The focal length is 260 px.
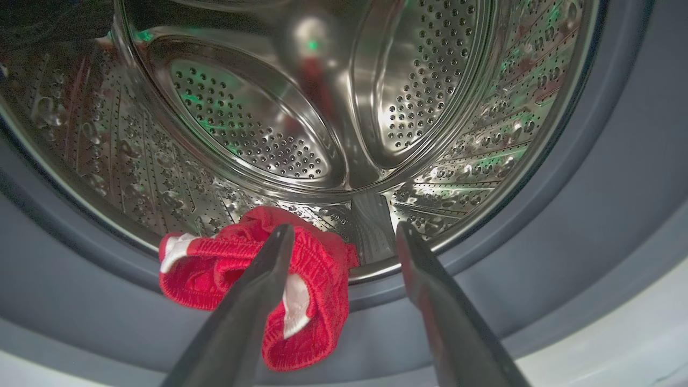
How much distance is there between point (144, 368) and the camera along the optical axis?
14.7cm

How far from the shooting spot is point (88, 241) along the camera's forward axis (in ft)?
0.574

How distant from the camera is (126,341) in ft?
0.498

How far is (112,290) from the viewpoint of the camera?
0.549ft

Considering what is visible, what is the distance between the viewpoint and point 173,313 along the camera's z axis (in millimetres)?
181

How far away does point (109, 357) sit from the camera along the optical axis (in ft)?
0.461

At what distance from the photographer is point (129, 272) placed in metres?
0.184
